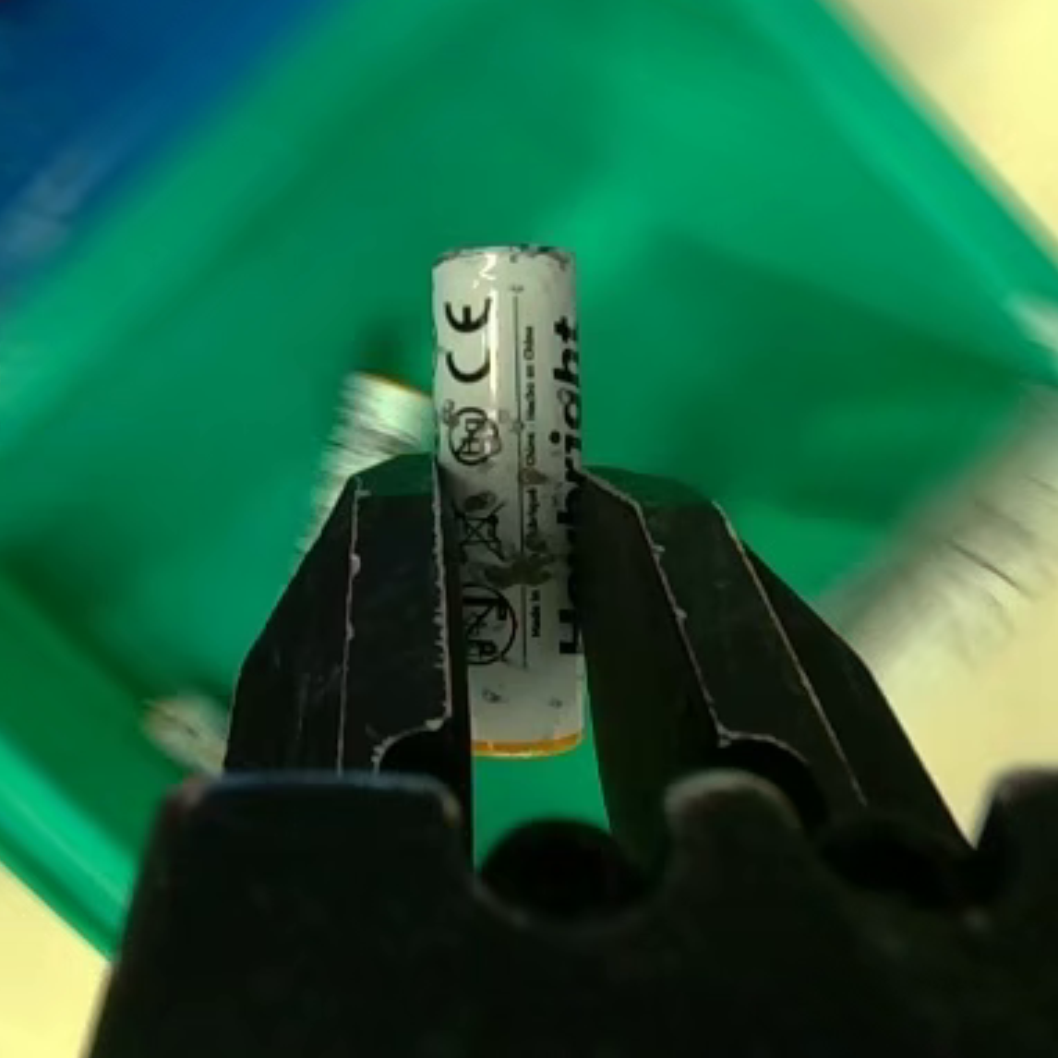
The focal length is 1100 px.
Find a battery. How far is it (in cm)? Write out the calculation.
Position in the image: (502, 300)
Edges: (502, 247), (517, 753)
Span in the image = √((517 - 502)² + (753 - 247)²) = 506 px
True span ≈ 5.0 cm
Distance from the camera = focal length · true span / span in the image = 1100 · 5.0 / 506 = 10.9 cm
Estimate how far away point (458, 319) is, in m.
0.109
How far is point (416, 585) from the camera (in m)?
0.074
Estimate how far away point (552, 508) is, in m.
0.106
